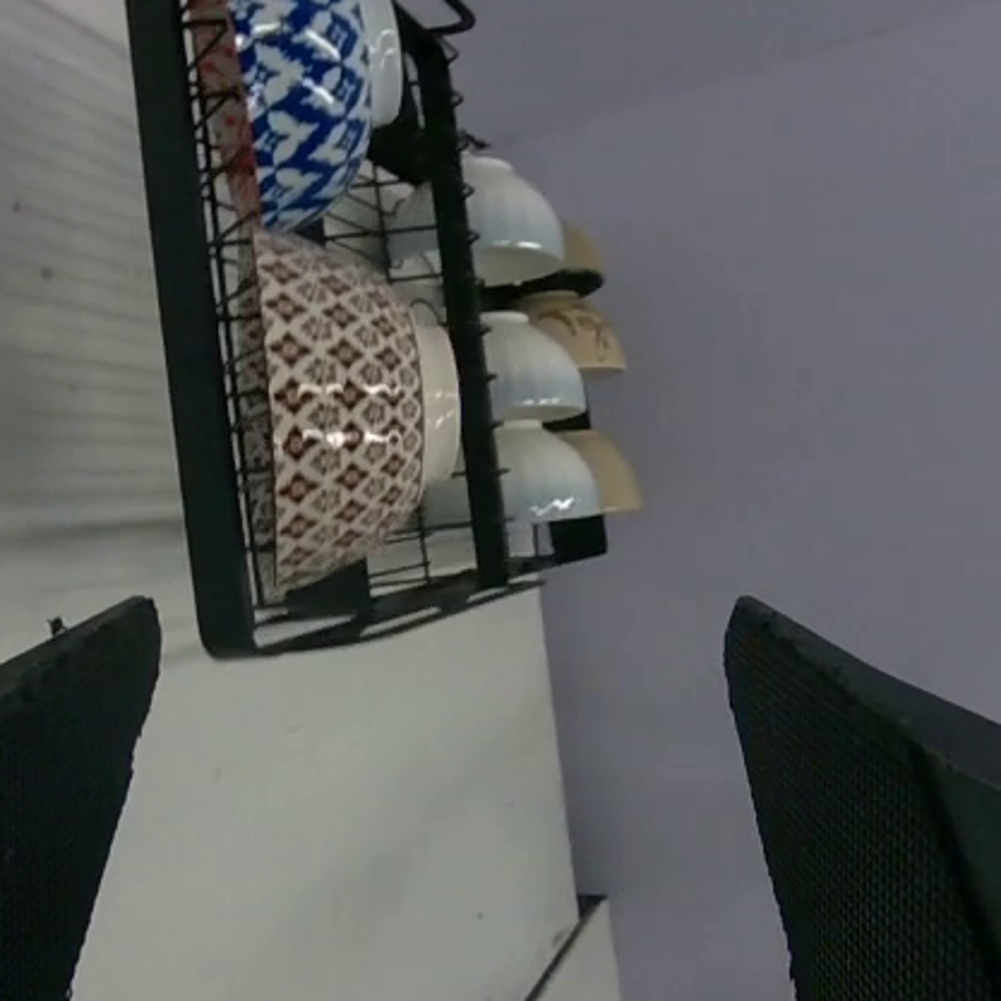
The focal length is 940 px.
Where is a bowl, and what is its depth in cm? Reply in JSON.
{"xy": [538, 385], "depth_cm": 56.3}
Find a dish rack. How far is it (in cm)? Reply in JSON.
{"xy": [483, 570], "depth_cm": 43.9}
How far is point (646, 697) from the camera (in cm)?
88.4
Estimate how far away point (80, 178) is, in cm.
39.1
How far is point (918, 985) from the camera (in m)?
0.083
